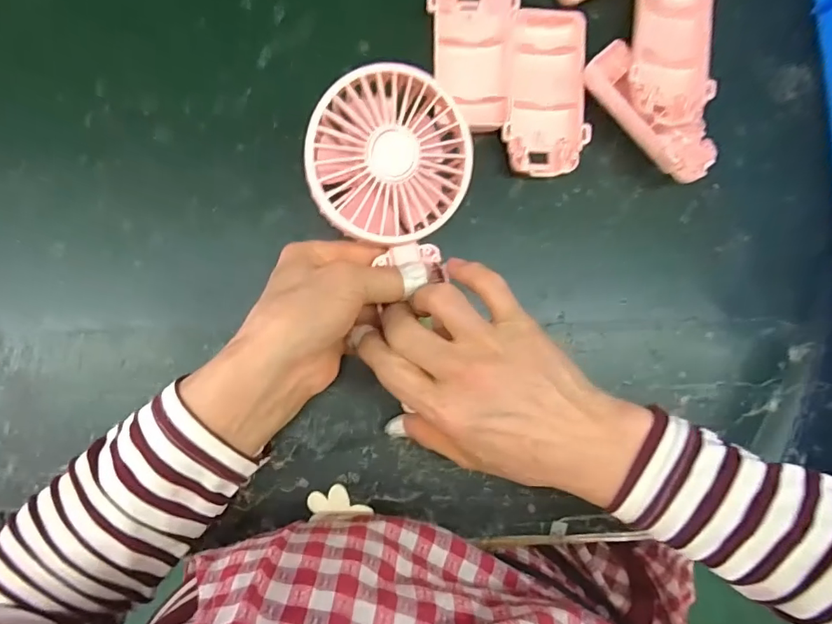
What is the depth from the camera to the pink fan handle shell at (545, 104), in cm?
30.4
